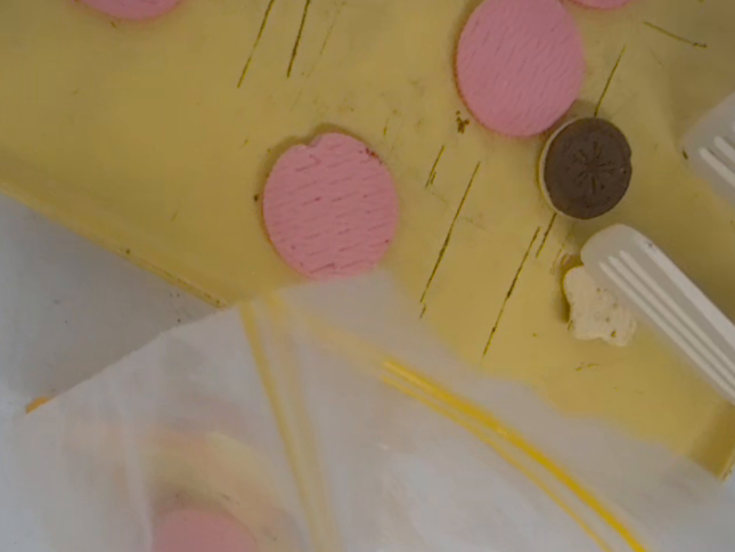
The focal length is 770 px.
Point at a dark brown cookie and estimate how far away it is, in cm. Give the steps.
Pixel: (588, 148)
Opposite edges: (541, 168), (631, 168)
Span in pixels = 631 - 541 = 90 px
True span ~ 3.1 cm
Distance from the camera = focal length * true span / span in pixels = 770 * 3.1 / 90 = 26.5 cm
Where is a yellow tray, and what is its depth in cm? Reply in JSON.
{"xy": [132, 124], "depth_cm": 22.6}
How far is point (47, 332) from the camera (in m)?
0.235
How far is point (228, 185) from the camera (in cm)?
23.5
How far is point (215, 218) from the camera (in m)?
0.236
